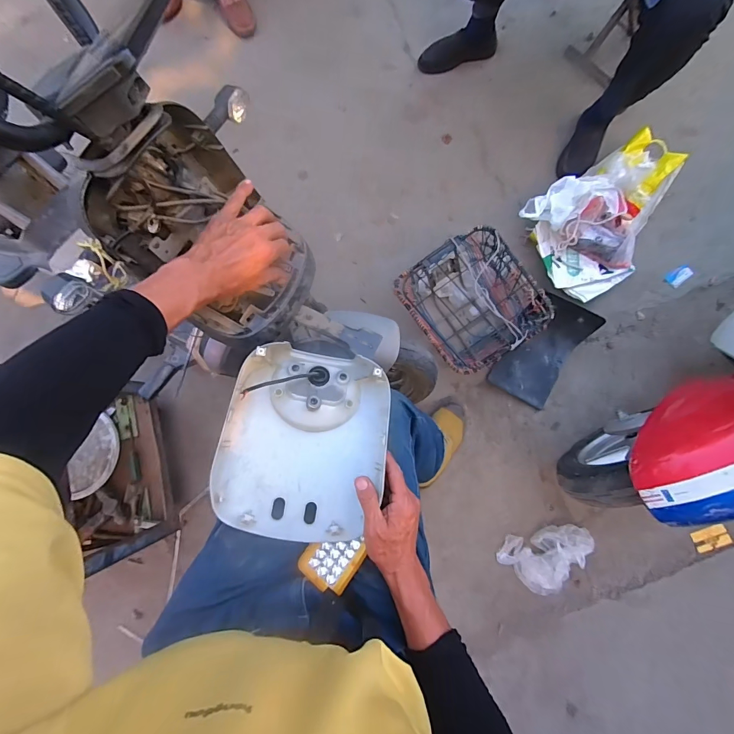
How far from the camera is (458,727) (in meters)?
0.394

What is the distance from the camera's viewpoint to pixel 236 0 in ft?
3.970

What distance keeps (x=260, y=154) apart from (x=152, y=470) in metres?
1.001

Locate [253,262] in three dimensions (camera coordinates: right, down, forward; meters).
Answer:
(-0.143, -0.132, 0.471)

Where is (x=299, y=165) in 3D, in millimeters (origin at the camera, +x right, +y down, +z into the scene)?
(-214, -644, 1198)

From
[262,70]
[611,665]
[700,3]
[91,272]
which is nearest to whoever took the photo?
[91,272]

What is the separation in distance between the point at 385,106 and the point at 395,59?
0.160 m

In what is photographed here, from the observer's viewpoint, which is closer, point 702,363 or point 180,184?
point 180,184

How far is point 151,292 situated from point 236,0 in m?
1.390

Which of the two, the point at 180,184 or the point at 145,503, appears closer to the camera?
the point at 180,184

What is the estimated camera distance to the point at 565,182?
0.954 m

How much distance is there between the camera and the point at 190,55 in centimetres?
127.5

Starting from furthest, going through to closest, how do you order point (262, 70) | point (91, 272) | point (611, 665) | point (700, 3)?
1. point (262, 70)
2. point (611, 665)
3. point (700, 3)
4. point (91, 272)

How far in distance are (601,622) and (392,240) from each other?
1187 mm

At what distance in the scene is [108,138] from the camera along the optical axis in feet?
1.214

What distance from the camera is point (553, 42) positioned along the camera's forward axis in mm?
1132

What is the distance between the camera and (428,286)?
103.5 cm

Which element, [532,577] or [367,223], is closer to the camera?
[532,577]

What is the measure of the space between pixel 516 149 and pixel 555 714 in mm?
1519

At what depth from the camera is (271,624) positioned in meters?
0.468

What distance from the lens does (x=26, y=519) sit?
243 millimetres

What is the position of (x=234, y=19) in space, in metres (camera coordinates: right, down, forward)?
(-0.434, -1.137, 1.229)

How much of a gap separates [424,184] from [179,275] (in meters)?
0.904
